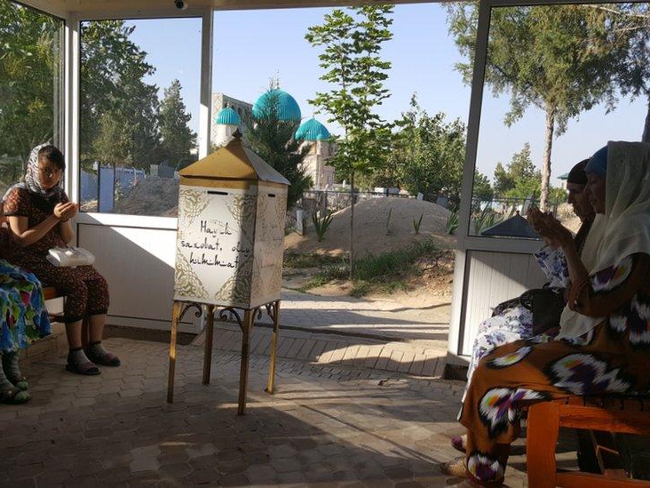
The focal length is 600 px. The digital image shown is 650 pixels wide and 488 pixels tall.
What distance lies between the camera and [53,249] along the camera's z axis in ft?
13.7

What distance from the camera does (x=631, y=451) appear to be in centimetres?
276

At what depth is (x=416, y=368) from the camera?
15.4 ft

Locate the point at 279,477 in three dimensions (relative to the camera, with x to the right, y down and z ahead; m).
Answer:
(-0.21, 1.08, 2.78)

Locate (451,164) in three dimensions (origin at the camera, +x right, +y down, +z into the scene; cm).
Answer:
(349, -218, 1679)

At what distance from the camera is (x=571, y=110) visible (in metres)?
4.30

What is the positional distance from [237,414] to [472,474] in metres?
1.54

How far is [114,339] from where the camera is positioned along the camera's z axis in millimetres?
5261

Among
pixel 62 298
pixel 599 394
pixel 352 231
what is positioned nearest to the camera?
pixel 599 394

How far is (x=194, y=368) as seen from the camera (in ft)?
14.7

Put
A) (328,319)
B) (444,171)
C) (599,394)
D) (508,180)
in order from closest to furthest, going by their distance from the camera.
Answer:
(599,394)
(508,180)
(328,319)
(444,171)

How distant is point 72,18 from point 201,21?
4.04 ft

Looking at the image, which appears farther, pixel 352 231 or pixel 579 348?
pixel 352 231

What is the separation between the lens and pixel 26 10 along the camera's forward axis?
4959 mm

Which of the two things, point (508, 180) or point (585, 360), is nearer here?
point (585, 360)

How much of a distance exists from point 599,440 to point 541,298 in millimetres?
737

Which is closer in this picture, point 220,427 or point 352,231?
point 220,427

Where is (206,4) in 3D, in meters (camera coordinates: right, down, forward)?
(-1.00, -2.00, 5.05)

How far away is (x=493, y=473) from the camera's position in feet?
7.92

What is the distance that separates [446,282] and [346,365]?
23.6ft

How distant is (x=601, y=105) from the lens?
167 inches

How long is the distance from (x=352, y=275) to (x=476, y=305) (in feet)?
26.8

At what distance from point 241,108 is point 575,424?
690 inches
